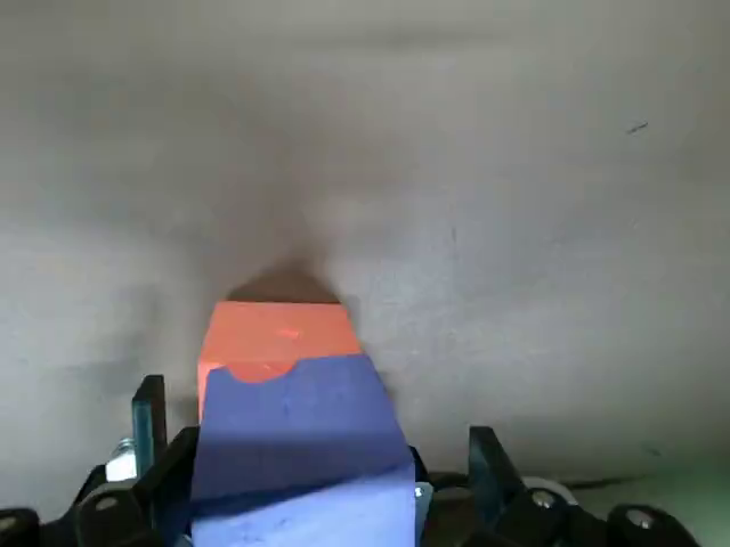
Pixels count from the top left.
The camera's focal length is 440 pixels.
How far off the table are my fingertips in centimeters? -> 7.9
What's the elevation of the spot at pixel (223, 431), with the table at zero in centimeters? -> 10.2
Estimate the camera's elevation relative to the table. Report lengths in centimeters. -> 21.0
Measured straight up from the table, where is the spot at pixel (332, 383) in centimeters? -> 7.9
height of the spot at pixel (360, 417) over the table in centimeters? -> 9.6
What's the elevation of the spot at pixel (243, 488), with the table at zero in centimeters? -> 12.1
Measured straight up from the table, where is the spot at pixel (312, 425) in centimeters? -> 10.1
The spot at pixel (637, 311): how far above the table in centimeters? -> 0.0
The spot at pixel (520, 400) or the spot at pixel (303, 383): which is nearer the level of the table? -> spot at pixel (520, 400)
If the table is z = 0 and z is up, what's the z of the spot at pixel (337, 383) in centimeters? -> 7.9
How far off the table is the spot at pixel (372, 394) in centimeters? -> 8.5
